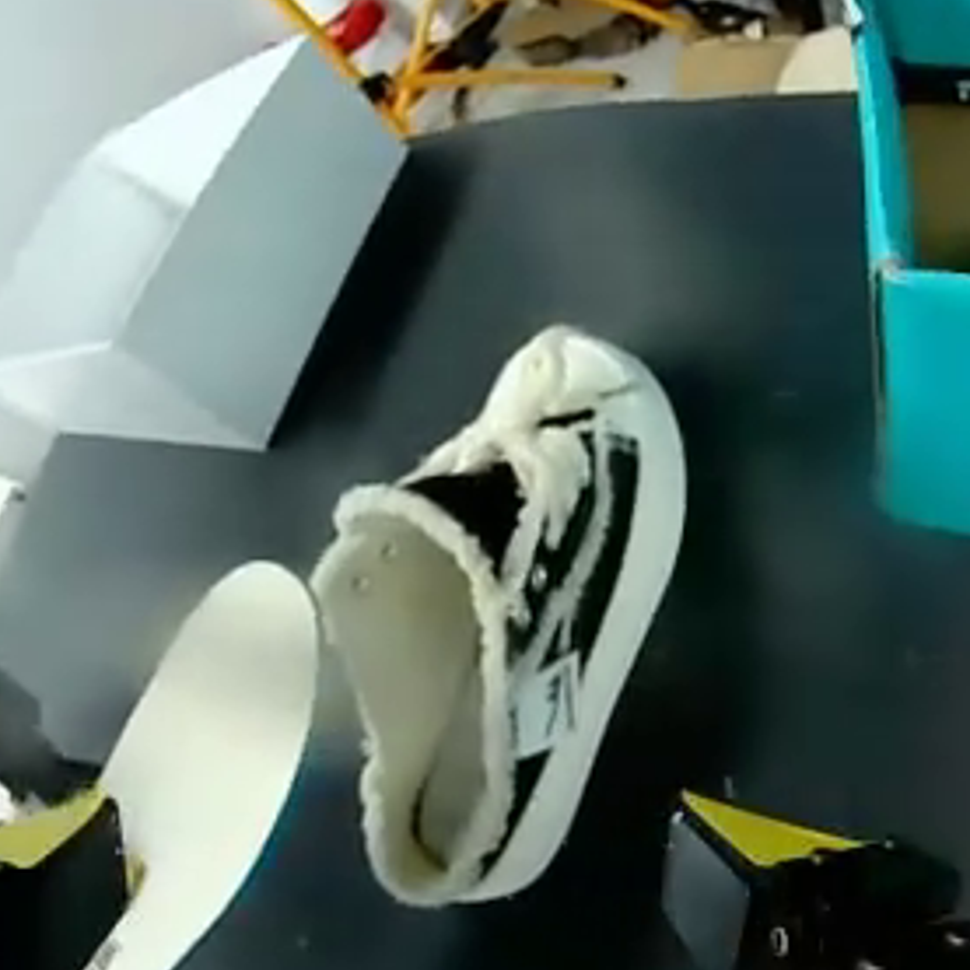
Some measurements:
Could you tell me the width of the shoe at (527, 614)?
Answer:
13.1 centimetres
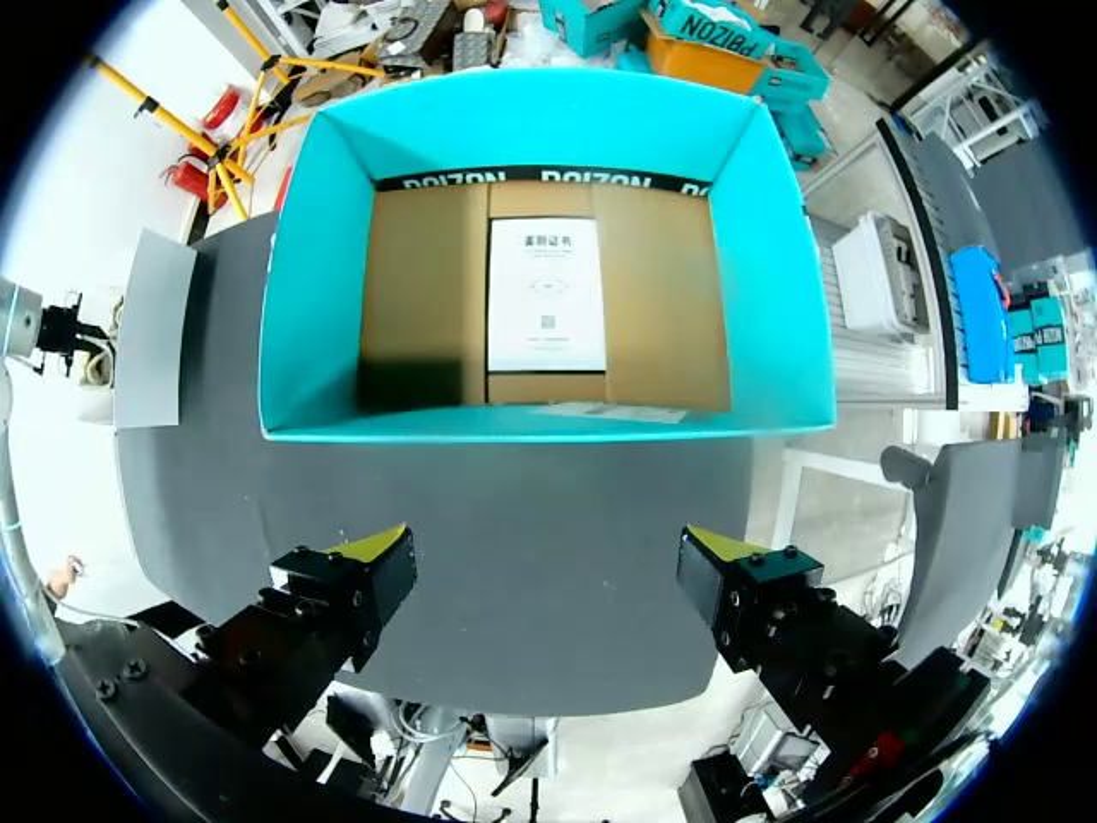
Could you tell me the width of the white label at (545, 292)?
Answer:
11.2 centimetres
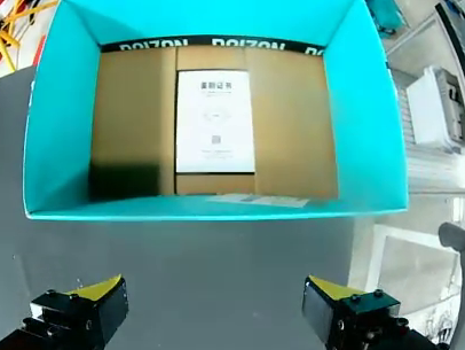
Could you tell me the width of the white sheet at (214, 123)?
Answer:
11.2 centimetres
